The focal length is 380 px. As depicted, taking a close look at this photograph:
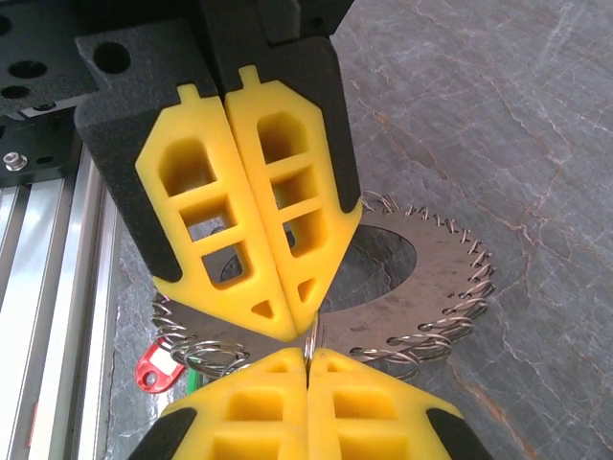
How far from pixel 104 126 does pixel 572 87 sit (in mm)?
345

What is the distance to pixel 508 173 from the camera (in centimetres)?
24.9

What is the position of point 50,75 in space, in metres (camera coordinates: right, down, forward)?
(-0.055, -0.032, 0.079)

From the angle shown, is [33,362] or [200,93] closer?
[200,93]

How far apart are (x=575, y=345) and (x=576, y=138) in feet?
0.508

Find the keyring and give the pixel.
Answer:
[426,288]

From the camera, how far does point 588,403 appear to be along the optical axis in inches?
6.86

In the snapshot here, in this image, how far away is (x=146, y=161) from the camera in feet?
0.239

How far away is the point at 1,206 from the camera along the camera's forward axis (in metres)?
0.246

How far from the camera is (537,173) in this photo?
24.8 centimetres

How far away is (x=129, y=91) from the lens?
0.070 meters

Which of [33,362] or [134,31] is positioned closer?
[134,31]

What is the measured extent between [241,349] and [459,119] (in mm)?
240

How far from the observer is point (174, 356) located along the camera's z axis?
120mm

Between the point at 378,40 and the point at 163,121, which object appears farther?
the point at 378,40

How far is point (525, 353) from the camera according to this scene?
0.187 metres

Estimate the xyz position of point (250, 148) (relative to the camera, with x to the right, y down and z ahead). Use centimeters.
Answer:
(-1.3, -1.7, 8.0)

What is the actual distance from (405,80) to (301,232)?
248 millimetres

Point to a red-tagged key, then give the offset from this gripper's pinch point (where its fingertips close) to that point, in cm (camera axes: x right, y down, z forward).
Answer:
(158,368), offset (-7.6, 3.5, 9.2)
